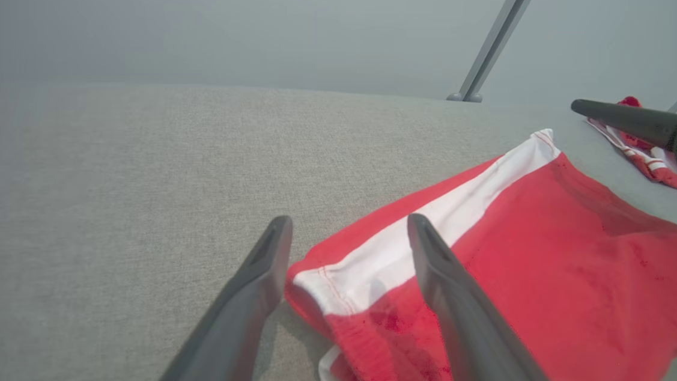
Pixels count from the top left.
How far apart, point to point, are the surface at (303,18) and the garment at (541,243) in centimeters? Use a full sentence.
A string stretched from the surface at (303,18) to the garment at (541,243) would measure 52.1 cm.

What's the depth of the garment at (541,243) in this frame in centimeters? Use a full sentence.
From the lens, the garment at (541,243) is about 20.4 cm away.

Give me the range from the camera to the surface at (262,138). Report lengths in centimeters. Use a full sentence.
The depth of the surface at (262,138) is 23.8 cm.

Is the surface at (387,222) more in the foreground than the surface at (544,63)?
Yes

